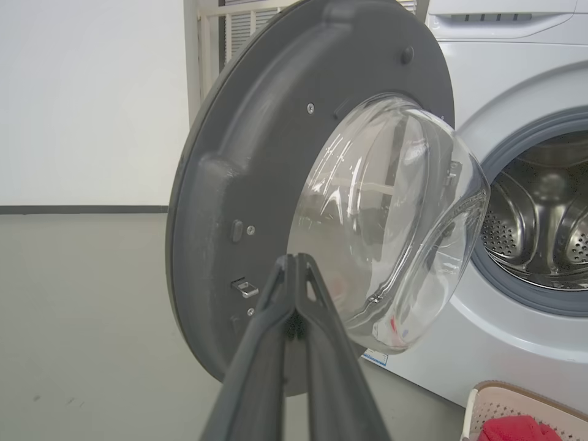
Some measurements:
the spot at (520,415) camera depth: 0.540 meters
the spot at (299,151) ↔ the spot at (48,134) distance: 1.844 meters
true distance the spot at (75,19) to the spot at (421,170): 1.878 meters
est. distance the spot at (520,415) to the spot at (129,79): 2.003 meters
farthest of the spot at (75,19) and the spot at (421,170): The spot at (75,19)
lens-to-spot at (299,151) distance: 0.246 meters
